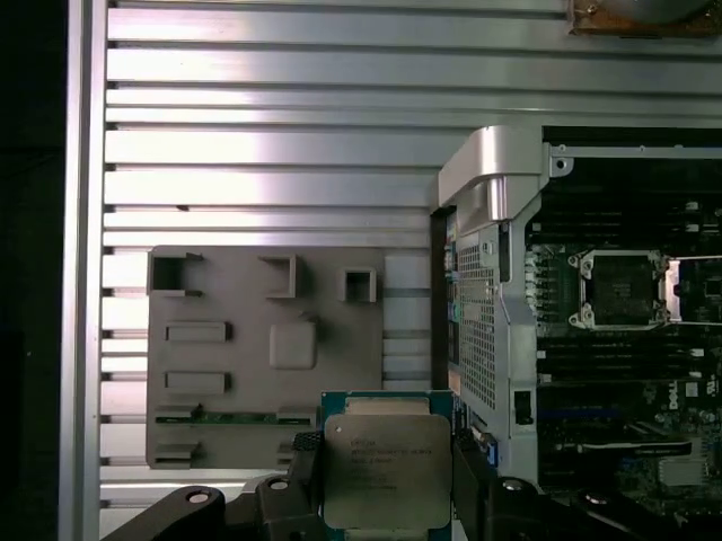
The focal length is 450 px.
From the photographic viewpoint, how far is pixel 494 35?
442 millimetres

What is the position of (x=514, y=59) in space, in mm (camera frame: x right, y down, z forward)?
(156, -215, 442)

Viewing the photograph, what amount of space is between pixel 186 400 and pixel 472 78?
0.414 m

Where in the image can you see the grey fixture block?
[261, 351]

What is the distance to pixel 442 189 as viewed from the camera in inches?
14.46

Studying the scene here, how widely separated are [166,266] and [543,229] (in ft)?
1.135

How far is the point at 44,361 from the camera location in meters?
1.231

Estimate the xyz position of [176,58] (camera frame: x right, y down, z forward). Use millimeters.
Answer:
(-177, -211, 431)

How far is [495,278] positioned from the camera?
0.931ft

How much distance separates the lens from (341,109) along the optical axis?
1.425ft

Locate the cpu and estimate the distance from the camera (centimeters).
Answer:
(386, 467), 14.9 centimeters

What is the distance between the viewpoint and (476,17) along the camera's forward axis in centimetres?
44.3

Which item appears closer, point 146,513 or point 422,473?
point 146,513

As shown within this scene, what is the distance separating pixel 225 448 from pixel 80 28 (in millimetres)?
424

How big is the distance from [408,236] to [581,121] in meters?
0.210

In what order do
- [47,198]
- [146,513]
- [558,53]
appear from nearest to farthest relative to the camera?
[146,513], [558,53], [47,198]

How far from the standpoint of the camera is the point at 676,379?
41.6 cm

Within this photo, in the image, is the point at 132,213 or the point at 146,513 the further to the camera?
the point at 132,213

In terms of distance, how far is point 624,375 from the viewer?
41.5cm

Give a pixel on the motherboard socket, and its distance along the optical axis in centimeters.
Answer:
(623, 289), 41.6 centimeters
